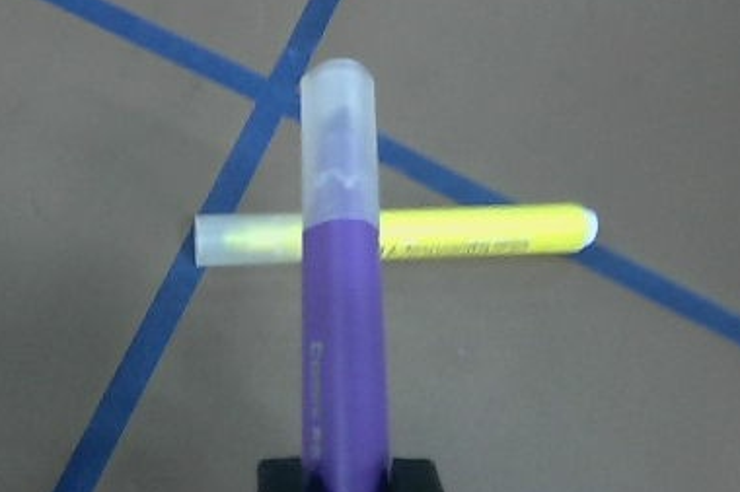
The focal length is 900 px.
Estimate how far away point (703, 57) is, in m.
0.355
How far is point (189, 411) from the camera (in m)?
0.282
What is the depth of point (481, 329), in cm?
30.3
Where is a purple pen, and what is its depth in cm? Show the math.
Position in the image: (341, 282)
Edges: (305, 360), (385, 357)
Size in pixels = sqrt((385 - 305)**2 + (360 - 357)**2) = 80 px
Physical size ~ 1.4 cm
Depth = focal length * physical size / size in pixels = 900 * 1.4 / 80 = 15.8 cm
